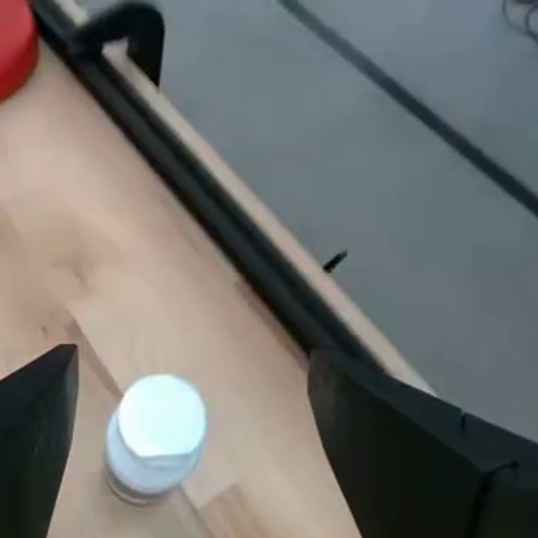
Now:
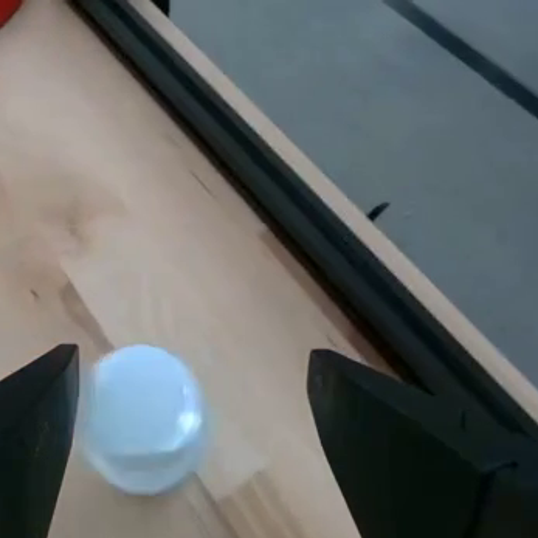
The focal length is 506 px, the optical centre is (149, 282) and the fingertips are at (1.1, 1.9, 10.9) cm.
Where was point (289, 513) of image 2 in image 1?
[259, 520]
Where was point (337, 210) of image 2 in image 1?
[298, 265]
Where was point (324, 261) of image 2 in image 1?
[288, 307]
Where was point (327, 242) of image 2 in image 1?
[290, 293]
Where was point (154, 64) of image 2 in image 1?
[145, 132]
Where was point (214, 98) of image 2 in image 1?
[196, 164]
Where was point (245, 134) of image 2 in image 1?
[223, 197]
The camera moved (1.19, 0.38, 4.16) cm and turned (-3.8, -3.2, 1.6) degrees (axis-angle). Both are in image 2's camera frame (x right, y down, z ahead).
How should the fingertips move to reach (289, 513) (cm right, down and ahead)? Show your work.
Same point in image 1: (259, 520)
Lens distortion: small
Without the rotation = (259, 520) rotated by (3.8, 3.2, -1.6) degrees = (292, 480)
Parallax in y = 480 − 513 = -33 px
Pixels from centre = 480 − 282 = 198 px
Depth = (focal length × move down − pixels from centre × move ahead) / parallax = (506 × 0.38 − 198 × 4.16) / (-33) = (192.28 − 823.68) / (-33) = -631.4 / (-33) = 19.1 cm
Right of the camera = (x − centre x) × depth / focal length = (289 − 149) × 19.1 / 506 = 5.3 cm
Down from the camera = (y − centre y) × depth / focal length = (513 − 282) × 19.1 / 506 = 8.7 cm
From the fingertips = (right, down, depth) − fingertips = (5.3, 8.7, 19.1) − (1.1, 1.9, 10.9) = (4.2, 6.8, 8.2) cm
Between the fingers? no
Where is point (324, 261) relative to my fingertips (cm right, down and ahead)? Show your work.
Same point in image 1: (288, 307)
Lens distortion: small
Without the rotation = (288, 307) rotated by (3.8, 3.2, -1.6) degrees = (319, 269)
Parallax in y = 269 − 261 = 8 px, too small to triangulate
Depth by eye ≈ 22.4 cm
Right of the camera = (x − centre x) × depth / focal length = (324 − 149) × 22.4 / 506 = 7.7 cm
Down from the camera = (y − centre y) × depth / focal length = (261 − 282) × 22.4 / 506 = -0.9 cm
From the fingertips = (right, down, depth) − fingertips = (7.7, -0.9, 22.4) − (1.1, 1.9, 10.9) = (6.6, -2.8, 11.5) cm
Between the fingers? no
